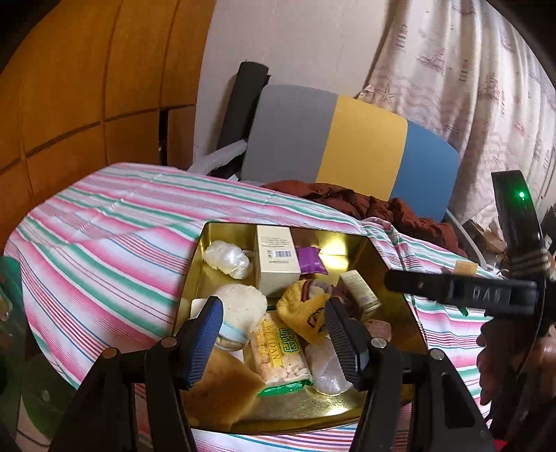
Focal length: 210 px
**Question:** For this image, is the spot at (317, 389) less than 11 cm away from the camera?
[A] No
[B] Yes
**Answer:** A

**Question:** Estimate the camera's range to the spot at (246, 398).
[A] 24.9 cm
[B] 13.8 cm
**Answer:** B

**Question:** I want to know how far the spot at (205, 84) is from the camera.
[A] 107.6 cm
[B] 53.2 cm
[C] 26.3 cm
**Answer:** A

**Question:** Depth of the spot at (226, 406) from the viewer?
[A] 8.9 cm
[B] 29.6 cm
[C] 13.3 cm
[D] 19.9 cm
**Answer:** C

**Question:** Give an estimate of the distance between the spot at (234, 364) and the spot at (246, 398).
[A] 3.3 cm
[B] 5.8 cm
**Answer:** A

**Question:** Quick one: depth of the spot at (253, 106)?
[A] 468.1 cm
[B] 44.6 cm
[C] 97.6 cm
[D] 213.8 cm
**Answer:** C

